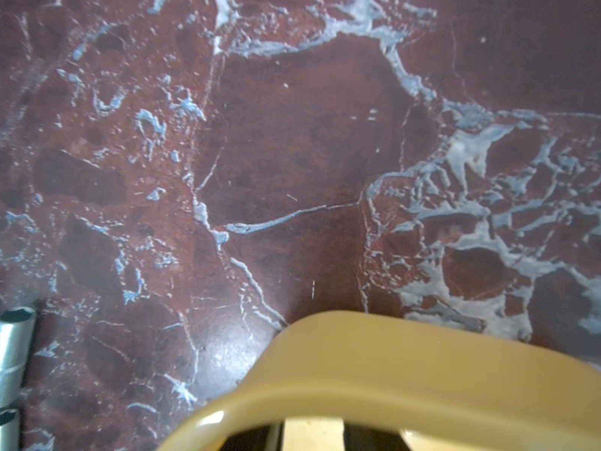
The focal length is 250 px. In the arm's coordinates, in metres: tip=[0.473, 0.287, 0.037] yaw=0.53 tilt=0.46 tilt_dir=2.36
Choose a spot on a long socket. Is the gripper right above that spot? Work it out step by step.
Long socket: pixel (12, 325)
Spot straight below the gripper: (319, 342)
Error right in the image ≈ -0.149 m
Error up in the image ≈ 0.001 m
Image right, in the arm's axes = (cos(yaw), sin(yaw)) = (cos(0.53), sin(0.53)) = (0.863, 0.506)
Image up, in the arm's axes = (-sin(yaw), cos(yaw)) = (-0.506, 0.863)
Move = error right · image right + error up · image up = -0.149 · (0.863, 0.506) + 0.001 · (-0.506, 0.863) = (-0.129, -0.075) m
Goal = tip + move = (0.473, 0.287) + (-0.129, -0.075) = (0.344, 0.212) m
Distance to move = √((-0.129)² + (-0.075)²) = 0.149 m
Lined up (within 0.02 m)? 0.149 ≥ 0.02, so no
